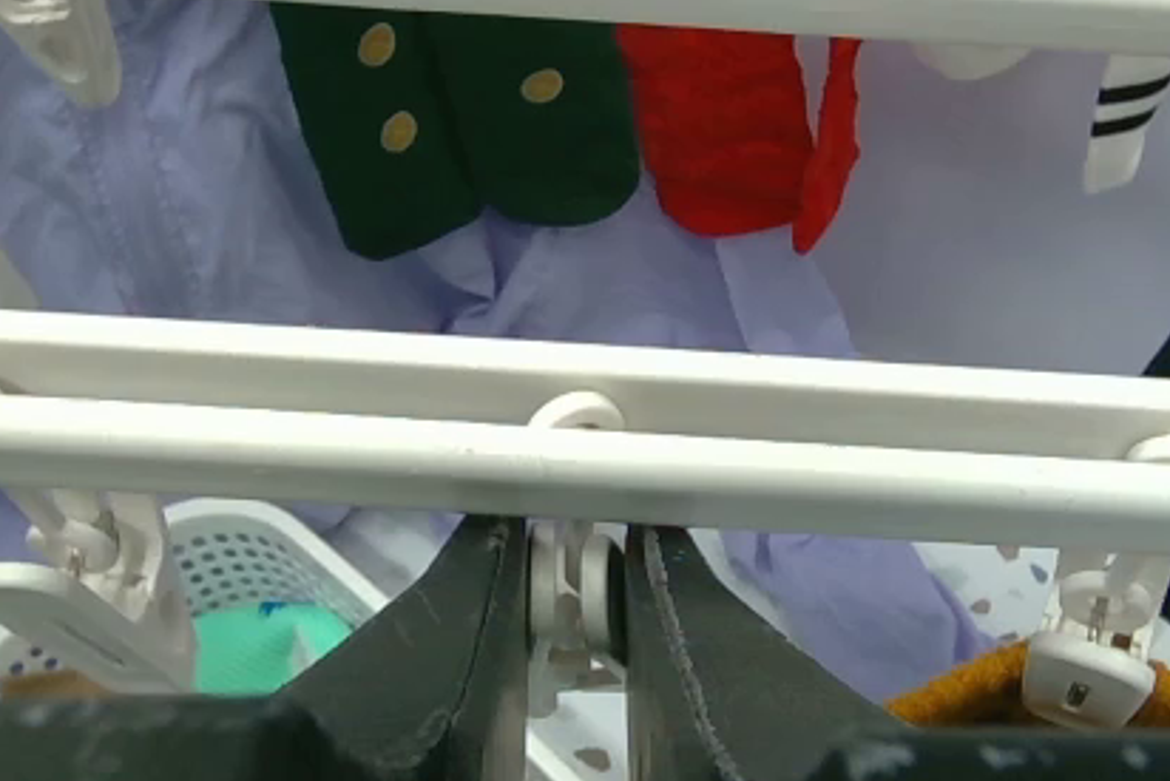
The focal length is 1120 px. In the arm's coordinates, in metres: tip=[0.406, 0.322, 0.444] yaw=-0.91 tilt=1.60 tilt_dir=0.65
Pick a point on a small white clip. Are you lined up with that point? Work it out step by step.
Small white clip: pixel (572, 586)
Spot straight below the gripper: (577, 515)
Gap right in the picture ≈ 0.001 m
Gap up in the picture ≈ -0.017 m
Picture right, in the arm's axes = (cos(yaw), sin(yaw)) = (cos(-0.91), sin(-0.91)) = (0.614, -0.790)
Picture up, in the arm's axes = (-sin(yaw), cos(yaw)) = (0.790, 0.614)
Move = gap right × picture right + gap up × picture up = 0.001 × (0.614, -0.790) + (-0.017) × (0.790, 0.614) = (-0.013, -0.011) m
Target = tip + move = (0.406, 0.322) + (-0.013, -0.011) = (0.393, 0.311) m
Length of the move = √((-0.013)² + (-0.011)²) = 0.017 m
Lined up (within 0.02 m)? 0.017 < 0.02, so yes
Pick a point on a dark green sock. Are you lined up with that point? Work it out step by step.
Dark green sock: pixel (467, 52)
Spot straight below the gripper: (577, 515)
Gap right in the picture ≈ -0.065 m
Gap up in the picture ≈ 0.328 m
Picture right, in the arm's axes = (cos(yaw), sin(yaw)) = (cos(-0.91), sin(-0.91)) = (0.614, -0.790)
Picture up, in the arm's axes = (-sin(yaw), cos(yaw)) = (0.790, 0.614)
Move = gap right × picture right + gap up × picture up = -0.065 × (0.614, -0.790) + 0.328 × (0.790, 0.614) = (0.219, 0.253) m
Target = tip + move = (0.406, 0.322) + (0.219, 0.253) = (0.625, 0.575) m
Length of the move = √(0.219² + 0.253²) = 0.335 m
Lined up (within 0.02 m)? 0.335 ≥ 0.02, so no
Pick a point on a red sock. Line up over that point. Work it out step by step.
Red sock: pixel (722, 109)
Spot straight below the gripper: (577, 515)
Gap right in the picture ≈ 0.041 m
Gap up in the picture ≈ 0.334 m
Picture right, in the arm's axes = (cos(yaw), sin(yaw)) = (cos(-0.91), sin(-0.91)) = (0.614, -0.790)
Picture up, in the arm's axes = (-sin(yaw), cos(yaw)) = (0.790, 0.614)
Move = gap right × picture right + gap up × picture up = 0.041 × (0.614, -0.790) + 0.334 × (0.790, 0.614) = (0.289, 0.173) m
Target = tip + move = (0.406, 0.322) + (0.289, 0.173) = (0.695, 0.495) m
Length of the move = √(0.289² + 0.173²) = 0.337 m
Lined up before the move (within 0.02 m)? 0.337 ≥ 0.02, so no
